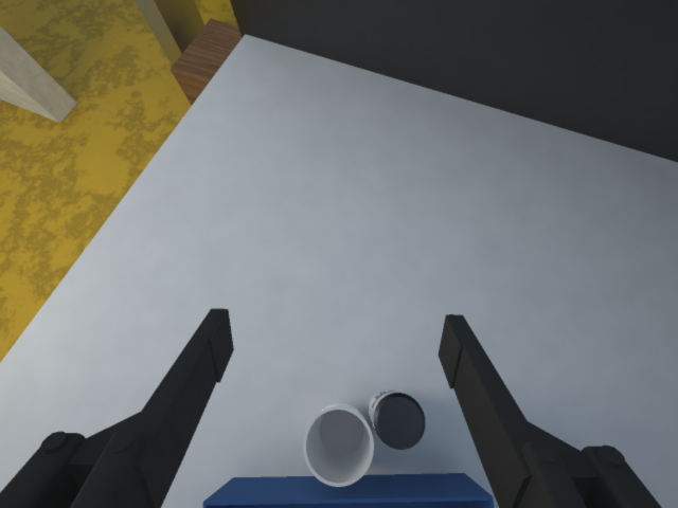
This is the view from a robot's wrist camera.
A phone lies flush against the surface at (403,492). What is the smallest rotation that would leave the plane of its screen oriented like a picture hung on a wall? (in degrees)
0

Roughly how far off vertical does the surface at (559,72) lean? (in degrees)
0

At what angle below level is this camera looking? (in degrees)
69

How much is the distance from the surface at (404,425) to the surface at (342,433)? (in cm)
14.9

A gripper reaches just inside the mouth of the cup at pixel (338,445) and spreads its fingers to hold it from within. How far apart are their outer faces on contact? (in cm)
6.9

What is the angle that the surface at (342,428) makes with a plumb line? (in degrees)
90

